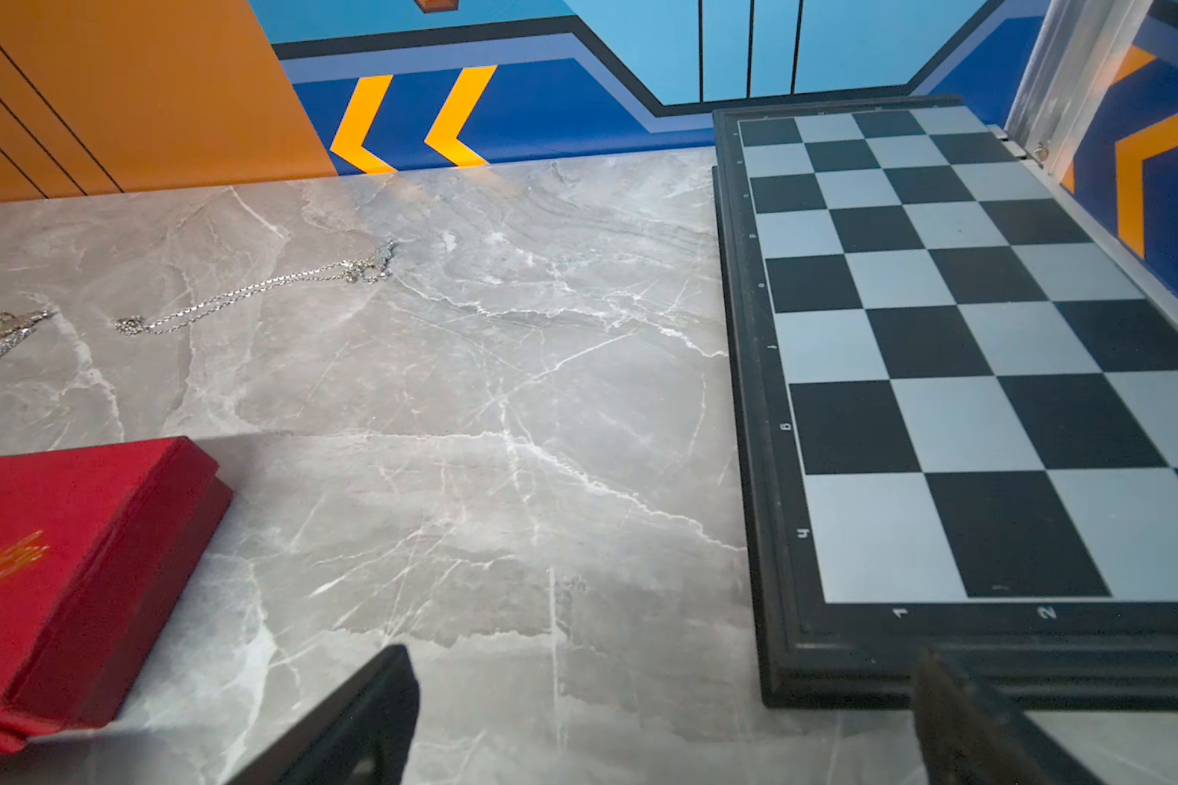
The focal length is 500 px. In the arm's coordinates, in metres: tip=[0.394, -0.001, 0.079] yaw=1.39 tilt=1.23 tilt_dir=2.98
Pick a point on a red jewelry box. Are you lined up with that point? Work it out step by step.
Red jewelry box: pixel (88, 527)
Where the gripper would land if it went straight down: (681, 748)
Gap right in the image ≈ -0.186 m
Gap up in the image ≈ 0.049 m
Image right, in the arm's axes = (cos(yaw), sin(yaw)) = (cos(1.39), sin(1.39)) = (0.180, 0.984)
Image up, in the arm's axes = (-sin(yaw), cos(yaw)) = (-0.984, 0.180)
Move = gap right × image right + gap up × image up = -0.186 × (0.180, 0.984) + 0.049 × (-0.984, 0.180) = (-0.082, -0.174) m
Goal = tip + move = (0.394, -0.001) + (-0.082, -0.174) = (0.312, -0.175) m
Distance to move = √((-0.082)² + (-0.174)²) = 0.192 m
Lined up (within 0.02 m)? 0.192 ≥ 0.02, so no
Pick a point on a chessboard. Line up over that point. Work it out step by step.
Chessboard: pixel (1023, 493)
Where the gripper would land if it went straight down: (681, 748)
Gap right in the image ≈ 0.102 m
Gap up in the image ≈ 0.050 m
Image right, in the arm's axes = (cos(yaw), sin(yaw)) = (cos(1.39), sin(1.39)) = (0.180, 0.984)
Image up, in the arm's axes = (-sin(yaw), cos(yaw)) = (-0.984, 0.180)
Move = gap right × image right + gap up × image up = 0.102 × (0.180, 0.984) + 0.050 × (-0.984, 0.180) = (-0.031, 0.109) m
Goal = tip + move = (0.394, -0.001) + (-0.031, 0.109) = (0.363, 0.108) m
Distance to move = √((-0.031)² + 0.109²) = 0.113 m
Lined up before moving (within 0.02 m)? 0.113 ≥ 0.02, so no
